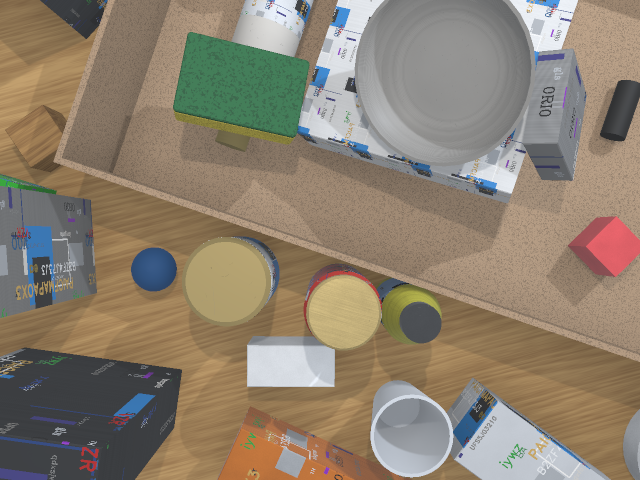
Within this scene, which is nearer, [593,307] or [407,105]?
[407,105]

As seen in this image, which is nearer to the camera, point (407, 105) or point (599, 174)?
point (407, 105)

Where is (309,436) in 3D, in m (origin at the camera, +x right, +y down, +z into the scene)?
(-0.010, 0.194, 0.586)

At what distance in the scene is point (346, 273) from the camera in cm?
46.7

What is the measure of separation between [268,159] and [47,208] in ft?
0.682

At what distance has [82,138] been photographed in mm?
500

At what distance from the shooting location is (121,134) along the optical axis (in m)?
0.580

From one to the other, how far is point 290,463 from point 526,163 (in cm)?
36.6

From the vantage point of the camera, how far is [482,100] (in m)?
0.479

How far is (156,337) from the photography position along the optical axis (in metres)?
0.596

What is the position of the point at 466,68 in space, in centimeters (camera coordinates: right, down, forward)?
(11.8, -13.8, 47.7)

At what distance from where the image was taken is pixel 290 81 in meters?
0.507

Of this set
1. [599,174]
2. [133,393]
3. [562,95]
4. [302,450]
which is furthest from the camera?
[599,174]

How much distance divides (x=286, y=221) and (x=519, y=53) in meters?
0.265

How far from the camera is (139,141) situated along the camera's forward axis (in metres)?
0.591

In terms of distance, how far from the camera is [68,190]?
595mm

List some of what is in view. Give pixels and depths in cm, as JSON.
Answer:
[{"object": "jar", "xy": [342, 307], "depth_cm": 44.9}, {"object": "box", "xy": [289, 362], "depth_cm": 54.6}]

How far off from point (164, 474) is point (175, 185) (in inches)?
11.46
